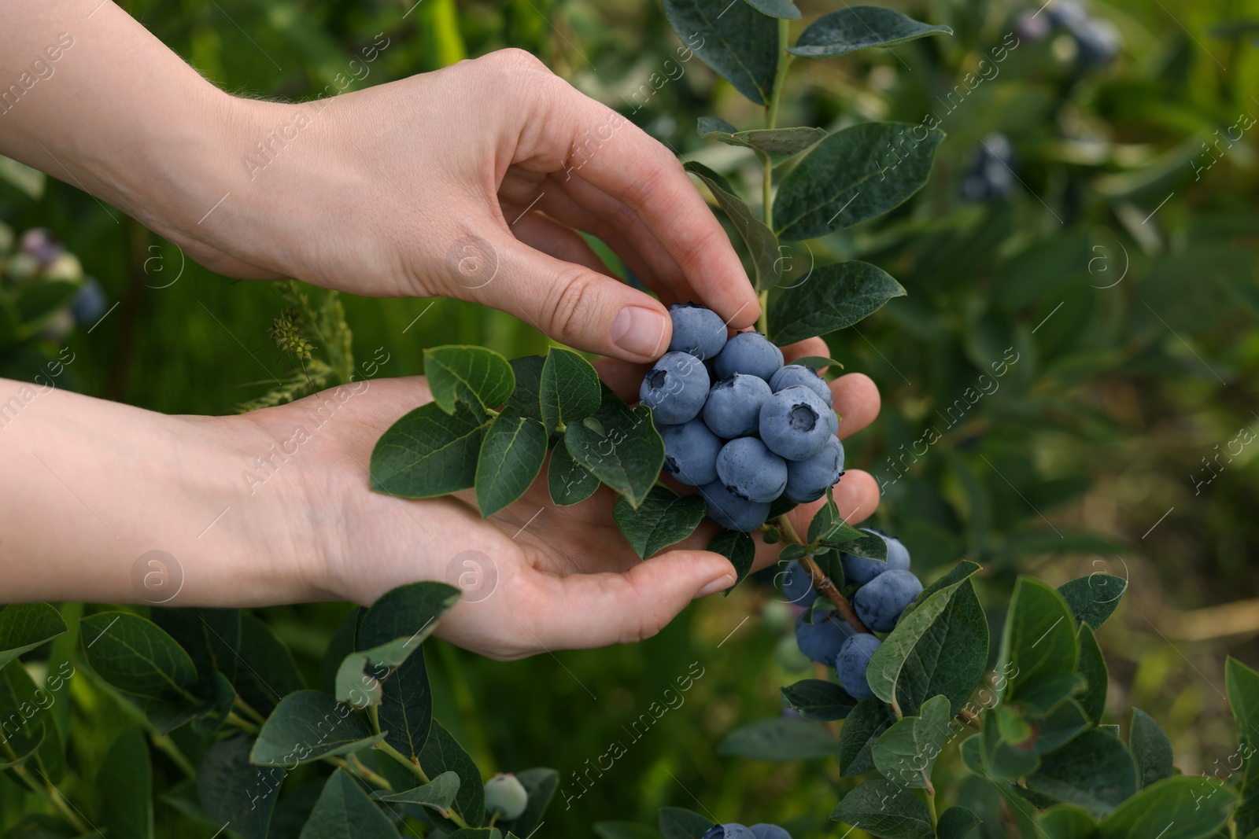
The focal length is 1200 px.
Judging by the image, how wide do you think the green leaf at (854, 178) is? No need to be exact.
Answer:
26 millimeters
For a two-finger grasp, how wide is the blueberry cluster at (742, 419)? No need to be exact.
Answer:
43 millimeters
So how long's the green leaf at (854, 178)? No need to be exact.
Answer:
52 millimeters
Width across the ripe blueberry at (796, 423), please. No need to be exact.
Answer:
18 millimeters
